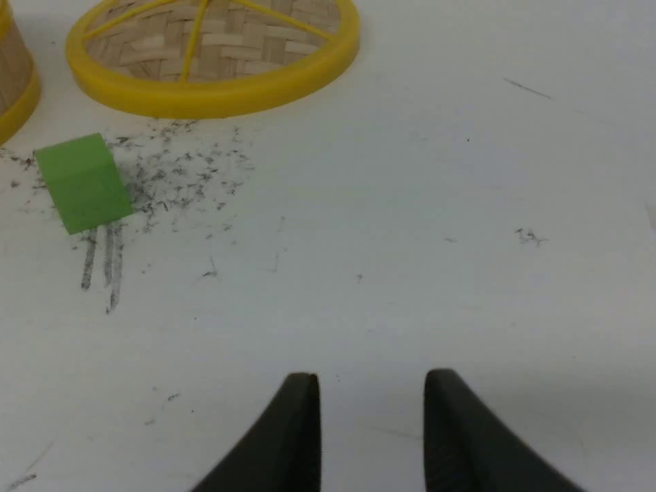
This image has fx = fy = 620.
**Question:** The cube at x=82, y=182 or the surface at x=257, y=416: which one is nearer the camera?
**Answer:** The surface at x=257, y=416

**Question:** Work out which of the surface at x=551, y=210 and the surface at x=547, y=425 is closer to the camera.
**Answer:** The surface at x=547, y=425

**Question:** Looking at this photo, what's the depth of the surface at x=33, y=304?
**Answer:** Approx. 26.1 centimeters

**Question:** camera to the surface at x=484, y=208 distance pls
**Answer:** Approx. 29.2 centimeters

**Question:** What's the distance to the surface at x=88, y=152 from the camera position?
**Answer:** Approx. 28.4 centimeters

**Question:** What distance is the surface at x=536, y=153 from the camera at?
**Answer:** Approx. 32.2 centimeters

